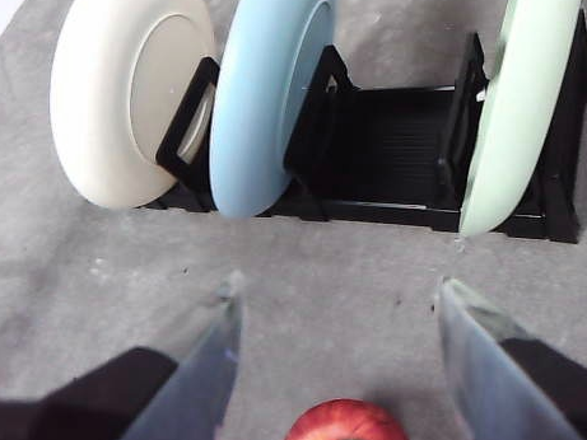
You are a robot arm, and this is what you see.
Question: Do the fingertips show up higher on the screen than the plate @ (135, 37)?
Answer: no

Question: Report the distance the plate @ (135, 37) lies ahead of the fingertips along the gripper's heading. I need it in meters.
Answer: 0.286 meters

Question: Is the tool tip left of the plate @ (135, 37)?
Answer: no

